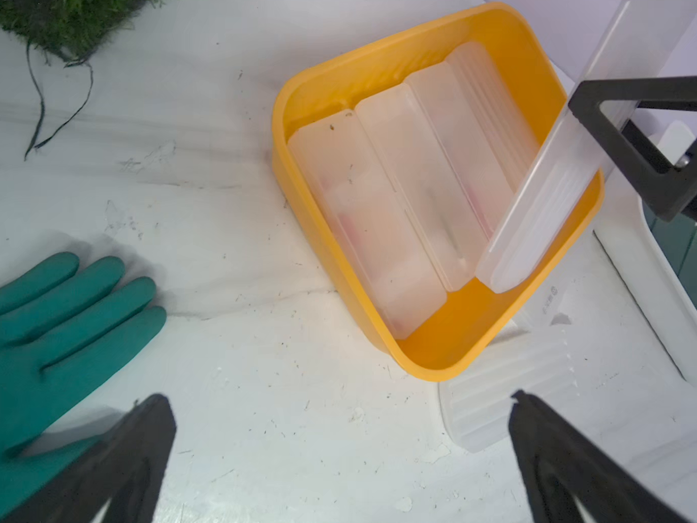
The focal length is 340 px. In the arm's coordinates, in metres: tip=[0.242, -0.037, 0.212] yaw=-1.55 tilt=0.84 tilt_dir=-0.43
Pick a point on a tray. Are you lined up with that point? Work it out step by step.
Tray: pixel (396, 52)
Where the gripper would land, going straight down: (238, 354)
Error right in the picture ≈ 0.114 m
Error up in the picture ≈ 0.251 m
Picture right, in the arm's axes = (cos(yaw), sin(yaw)) = (cos(-1.55), sin(-1.55)) = (0.021, -1.000)
Picture up, in the arm's axes = (-sin(yaw), cos(yaw)) = (1.000, 0.021)
Move = error right * picture right + error up * picture up = 0.114 * (0.021, -1.000) + 0.251 * (1.000, 0.021) = (0.253, -0.109) m
Goal = tip + move = (0.242, -0.037) + (0.253, -0.109) = (0.495, -0.146) m
Length of the move = sqrt(0.253^2 + (-0.109)^2) = 0.275 m
Lined up (within 0.02 m)? 0.275 >= 0.02, so no
